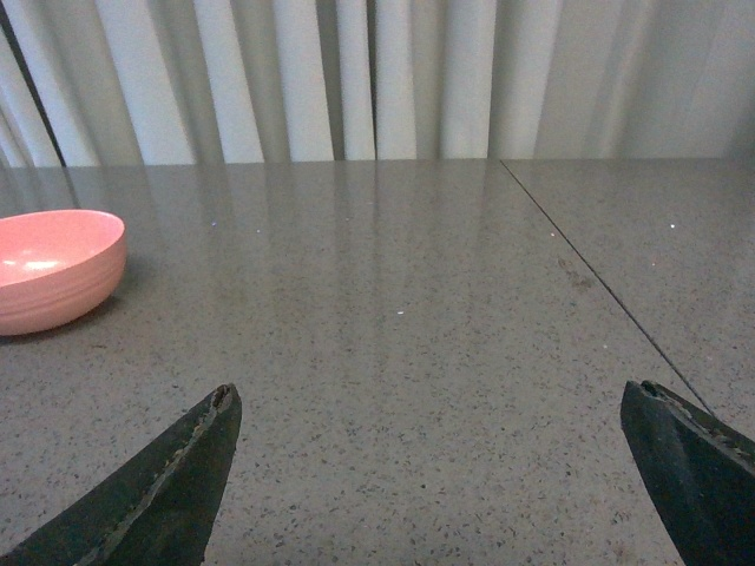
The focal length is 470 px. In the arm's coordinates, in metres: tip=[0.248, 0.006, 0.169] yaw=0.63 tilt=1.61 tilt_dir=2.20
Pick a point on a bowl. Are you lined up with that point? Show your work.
Bowl: pixel (61, 256)
Where the gripper would land if lowered straight down: below the picture
Error right in the picture ~ -0.280 m
Error up in the picture ~ 0.282 m
Picture right, in the arm's axes = (cos(yaw), sin(yaw)) = (cos(0.63), sin(0.63)) = (0.808, 0.589)
Picture up, in the arm's axes = (-sin(yaw), cos(yaw)) = (-0.589, 0.808)
Move = error right * picture right + error up * picture up = -0.280 * (0.808, 0.589) + 0.282 * (-0.589, 0.808) = (-0.392, 0.063) m
Goal = tip + move = (0.248, 0.006) + (-0.392, 0.063) = (-0.144, 0.069) m
Length of the move = sqrt((-0.392)**2 + 0.063**2) = 0.397 m
Lined up (within 0.02 m)? 0.397 >= 0.02, so no
